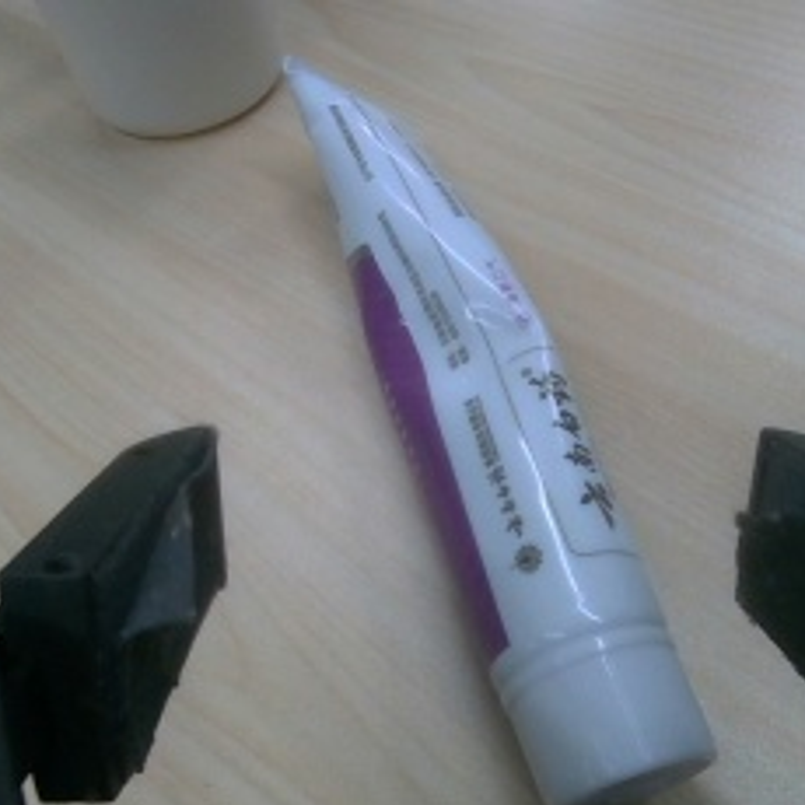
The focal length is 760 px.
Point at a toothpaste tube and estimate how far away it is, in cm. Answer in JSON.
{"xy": [540, 544], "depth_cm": 12.4}
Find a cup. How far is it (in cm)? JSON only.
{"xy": [173, 61], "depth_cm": 22.6}
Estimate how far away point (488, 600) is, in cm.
12.7
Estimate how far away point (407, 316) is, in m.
0.163
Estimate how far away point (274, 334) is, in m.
0.197
